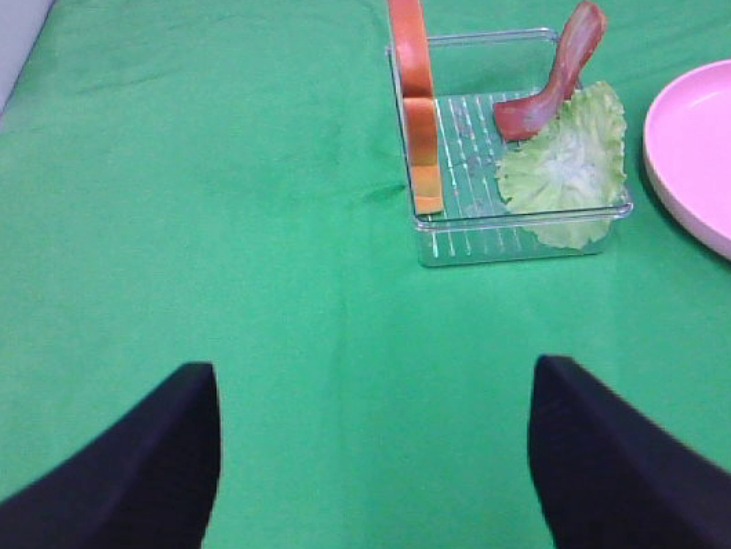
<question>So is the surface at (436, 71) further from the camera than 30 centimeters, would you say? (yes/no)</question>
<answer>yes</answer>
